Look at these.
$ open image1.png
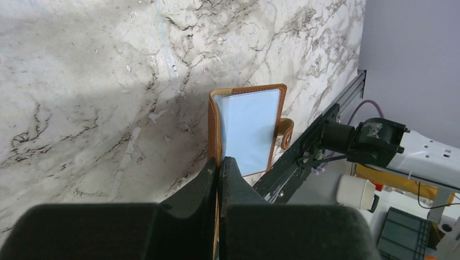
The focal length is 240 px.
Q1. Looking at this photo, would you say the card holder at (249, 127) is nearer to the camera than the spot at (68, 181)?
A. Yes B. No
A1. B.

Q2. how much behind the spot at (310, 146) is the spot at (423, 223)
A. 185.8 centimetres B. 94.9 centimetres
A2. A.

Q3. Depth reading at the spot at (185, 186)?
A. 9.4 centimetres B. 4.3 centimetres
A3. A.

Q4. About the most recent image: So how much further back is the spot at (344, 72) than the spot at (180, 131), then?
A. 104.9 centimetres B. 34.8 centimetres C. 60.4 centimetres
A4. B.

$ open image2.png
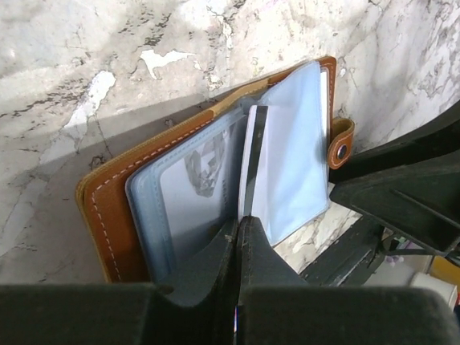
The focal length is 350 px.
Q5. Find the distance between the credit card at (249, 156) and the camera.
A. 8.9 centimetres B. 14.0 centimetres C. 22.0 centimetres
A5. B.

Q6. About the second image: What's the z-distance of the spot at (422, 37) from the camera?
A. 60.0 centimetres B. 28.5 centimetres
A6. B.

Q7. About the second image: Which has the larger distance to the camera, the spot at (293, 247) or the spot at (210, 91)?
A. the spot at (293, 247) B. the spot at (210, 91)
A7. A.

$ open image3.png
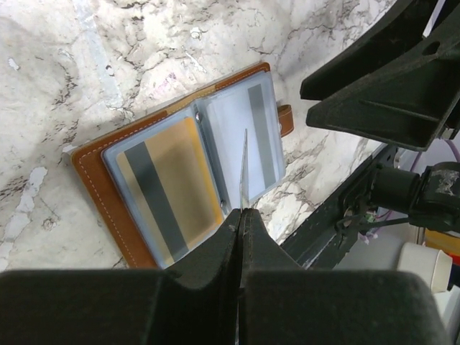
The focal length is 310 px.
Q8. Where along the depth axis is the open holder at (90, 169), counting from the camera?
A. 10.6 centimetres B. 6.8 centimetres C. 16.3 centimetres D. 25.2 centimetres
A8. C.

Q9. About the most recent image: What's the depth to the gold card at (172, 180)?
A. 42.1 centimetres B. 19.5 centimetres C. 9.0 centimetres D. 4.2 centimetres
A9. B.

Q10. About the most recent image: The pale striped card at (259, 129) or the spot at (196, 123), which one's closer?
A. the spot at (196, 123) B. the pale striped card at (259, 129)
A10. A.

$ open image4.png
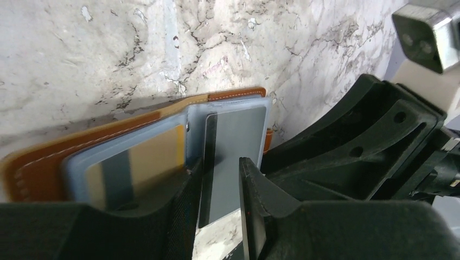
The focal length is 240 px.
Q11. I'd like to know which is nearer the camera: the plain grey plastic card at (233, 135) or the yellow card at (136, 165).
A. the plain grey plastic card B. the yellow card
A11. B.

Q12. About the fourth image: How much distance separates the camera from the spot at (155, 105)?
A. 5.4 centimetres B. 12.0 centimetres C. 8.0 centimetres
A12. B.

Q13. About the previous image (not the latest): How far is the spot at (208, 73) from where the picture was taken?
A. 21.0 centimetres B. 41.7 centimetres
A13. A.

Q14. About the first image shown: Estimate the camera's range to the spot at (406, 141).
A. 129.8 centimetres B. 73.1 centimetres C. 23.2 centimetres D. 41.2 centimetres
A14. D.

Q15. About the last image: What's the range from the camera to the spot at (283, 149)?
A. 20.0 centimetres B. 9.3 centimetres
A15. A.

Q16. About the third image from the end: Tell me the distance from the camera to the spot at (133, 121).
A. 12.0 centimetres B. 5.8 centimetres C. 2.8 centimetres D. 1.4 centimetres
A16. A.

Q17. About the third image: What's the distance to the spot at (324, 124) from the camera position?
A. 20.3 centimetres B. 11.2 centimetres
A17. A.

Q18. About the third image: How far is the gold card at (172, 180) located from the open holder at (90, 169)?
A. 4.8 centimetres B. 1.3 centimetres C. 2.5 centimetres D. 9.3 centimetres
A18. A.

